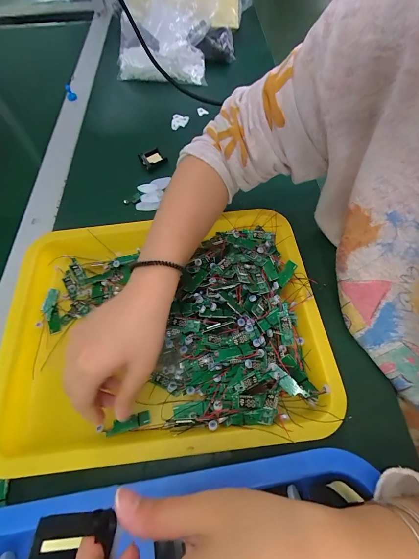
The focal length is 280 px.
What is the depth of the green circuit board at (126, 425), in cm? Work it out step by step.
Opposite edges: (105, 431), (150, 416)
Physical size ≈ 4.6 cm
Size in pixels = sqrt((150 - 105)^2 + (431 - 416)^2) = 47 px
Depth = focal length * physical size / size in pixels = 280 * 4.6 / 47 = 27.4 cm
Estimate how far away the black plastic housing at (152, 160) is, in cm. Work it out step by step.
Opposite edges: (145, 168), (166, 157)
Physical size ≈ 4.0 cm
Size in pixels = sqrt((166 - 145)^2 + (168 - 157)^2) = 24 px
Depth = focal length * physical size / size in pixels = 280 * 4.0 / 24 = 46.7 cm
